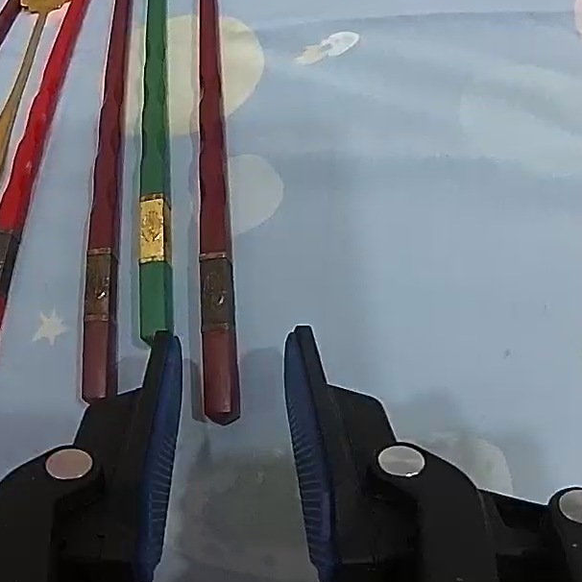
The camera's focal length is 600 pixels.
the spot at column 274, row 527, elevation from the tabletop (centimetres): 0.0
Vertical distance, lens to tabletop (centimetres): 13.2
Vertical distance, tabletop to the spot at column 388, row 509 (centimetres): 4.8
